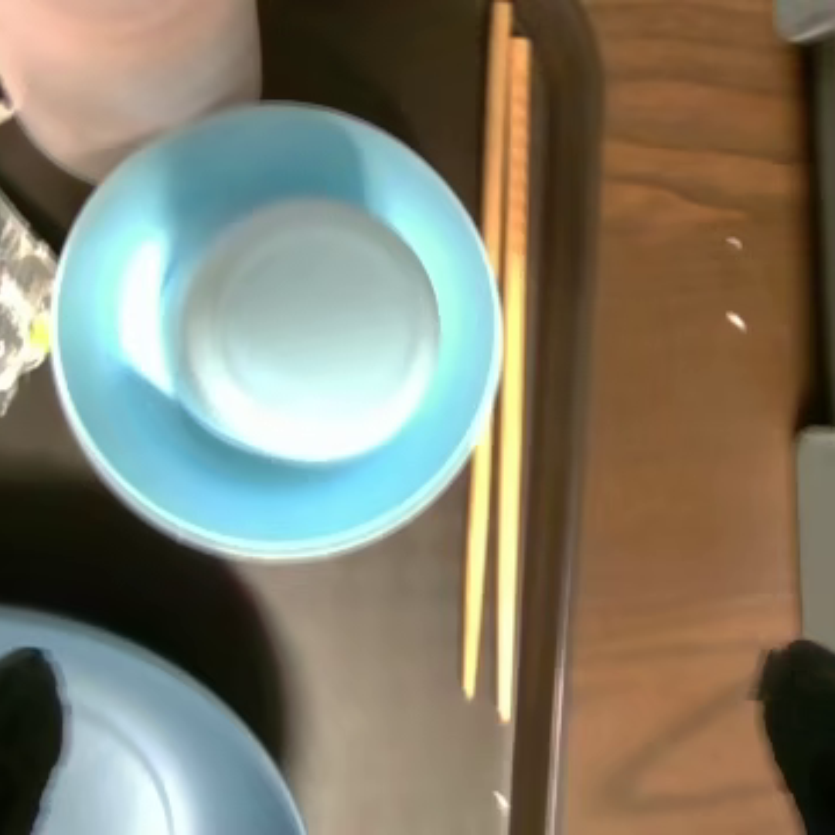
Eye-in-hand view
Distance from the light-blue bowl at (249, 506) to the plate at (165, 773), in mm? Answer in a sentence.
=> Taking depth into account, the plate at (165, 773) and the light-blue bowl at (249, 506) are 102 millimetres apart.
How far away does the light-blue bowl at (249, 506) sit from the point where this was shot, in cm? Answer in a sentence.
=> Relative to the camera, the light-blue bowl at (249, 506) sits at a depth of 21.7 centimetres.
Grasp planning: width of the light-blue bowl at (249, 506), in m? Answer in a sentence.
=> The true width of the light-blue bowl at (249, 506) is 0.117 metres.
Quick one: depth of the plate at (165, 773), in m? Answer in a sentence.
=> From the viewpoint of this photo, the plate at (165, 773) is 0.246 metres away.
